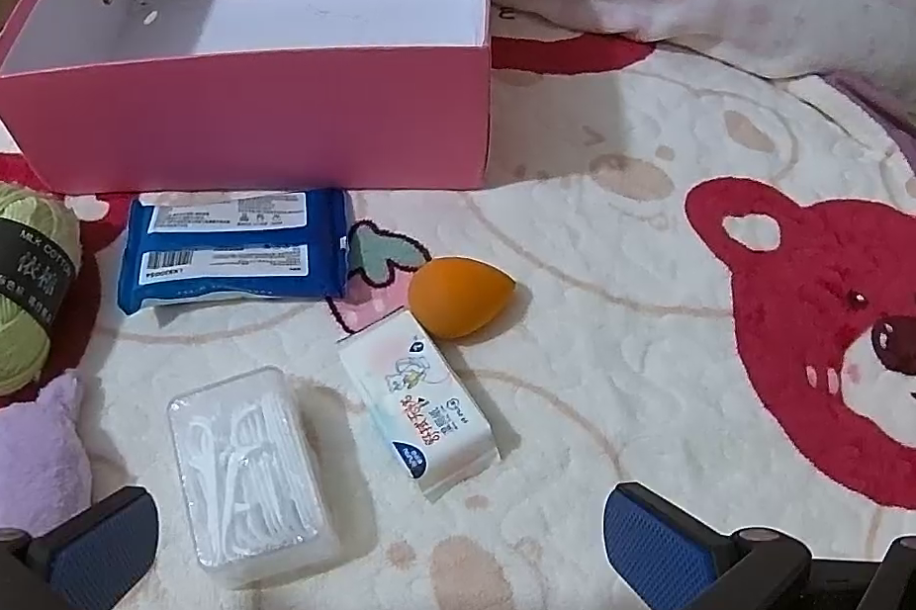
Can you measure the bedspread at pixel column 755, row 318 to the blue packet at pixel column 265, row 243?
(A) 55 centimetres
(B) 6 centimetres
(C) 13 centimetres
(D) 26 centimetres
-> D
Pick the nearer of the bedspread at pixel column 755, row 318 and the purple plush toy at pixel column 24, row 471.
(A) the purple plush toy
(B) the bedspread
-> A
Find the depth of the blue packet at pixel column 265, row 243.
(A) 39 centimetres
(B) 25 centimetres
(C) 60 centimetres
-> A
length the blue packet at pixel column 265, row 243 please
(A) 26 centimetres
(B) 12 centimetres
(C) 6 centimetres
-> B
